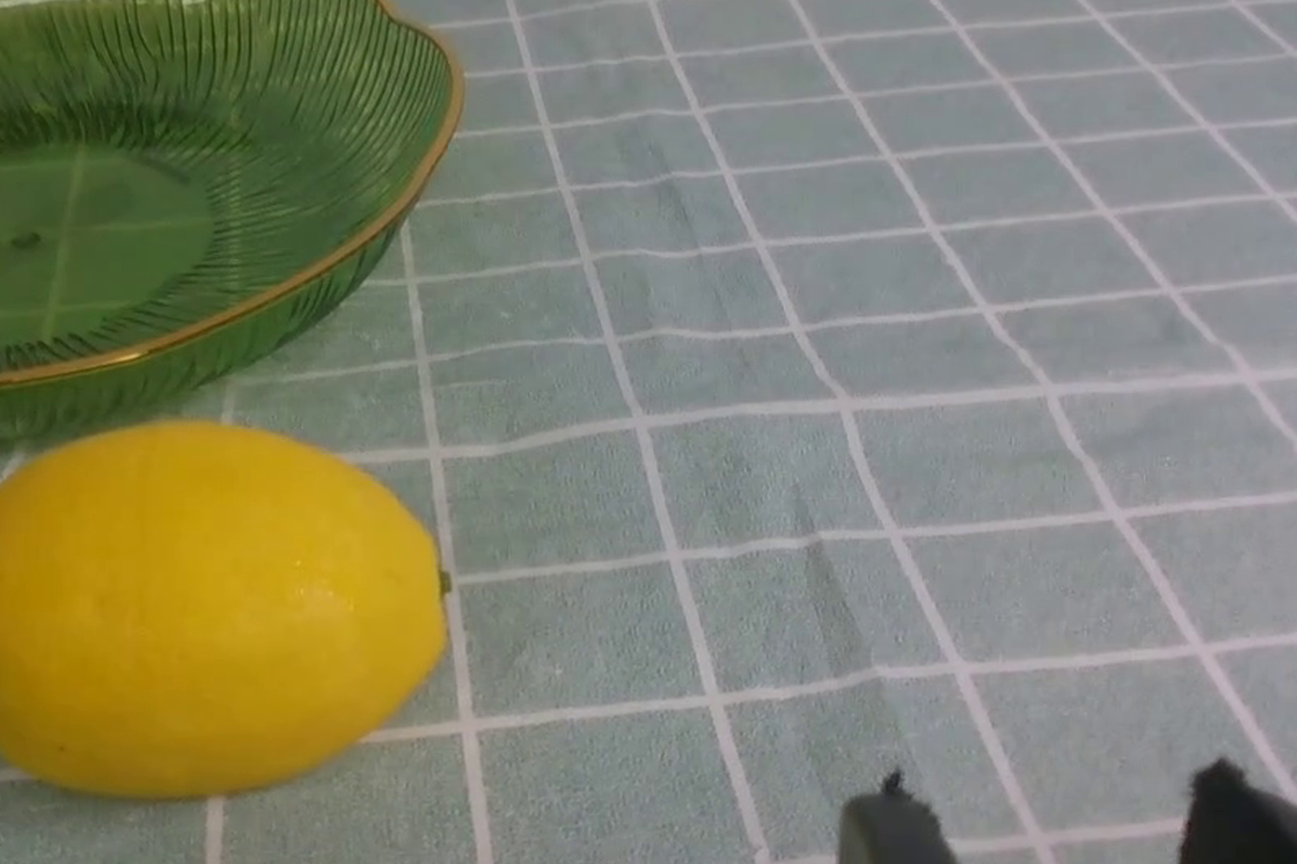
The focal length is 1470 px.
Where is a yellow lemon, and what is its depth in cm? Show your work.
Pixel: (183, 603)
Edges: (163, 423), (204, 794)
Apparent size = √((204 − 163)² + (794 − 423)²) = 373 px
Real size ≈ 6.4 cm
Depth = focal length × real size / apparent size = 1470 × 6.4 / 373 = 25.2 cm
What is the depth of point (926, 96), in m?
0.457
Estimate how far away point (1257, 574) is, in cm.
29.8
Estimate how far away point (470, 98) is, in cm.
47.5
